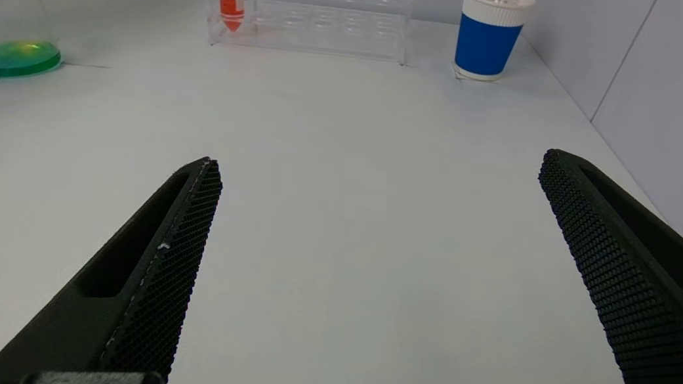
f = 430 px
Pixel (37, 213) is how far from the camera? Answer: around 27.9 cm
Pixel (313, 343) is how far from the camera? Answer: around 22.7 cm
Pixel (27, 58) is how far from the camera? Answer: around 40.4 cm
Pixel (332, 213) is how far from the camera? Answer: around 30.5 cm
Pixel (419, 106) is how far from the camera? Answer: around 43.7 cm
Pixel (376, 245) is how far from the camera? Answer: around 28.5 cm
